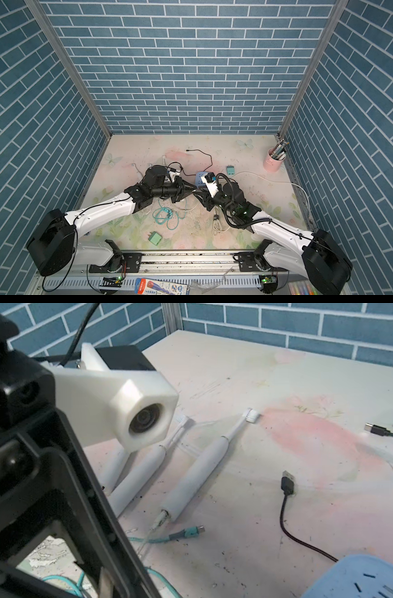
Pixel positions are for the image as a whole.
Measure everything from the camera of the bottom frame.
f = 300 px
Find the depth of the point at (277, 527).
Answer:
33.4 cm
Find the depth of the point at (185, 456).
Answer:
43.6 cm
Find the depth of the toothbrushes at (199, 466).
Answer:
40.3 cm
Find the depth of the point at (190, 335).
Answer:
77.3 cm
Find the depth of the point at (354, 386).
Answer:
51.1 cm
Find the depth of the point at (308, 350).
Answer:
63.0 cm
